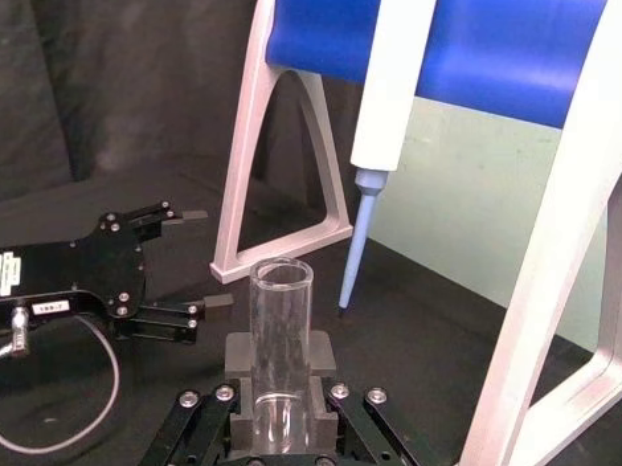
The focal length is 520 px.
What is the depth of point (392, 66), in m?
0.30
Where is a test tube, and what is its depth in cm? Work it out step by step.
Position in the image: (283, 420)
Endpoints: (252, 356), (309, 356)
Size in pixels = 309 - 252 = 57 px
Actual size: about 1.6 cm
Depth = focal length * actual size / size in pixels = 520 * 1.6 / 57 = 14.6 cm
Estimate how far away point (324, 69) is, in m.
0.39
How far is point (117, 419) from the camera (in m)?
0.36
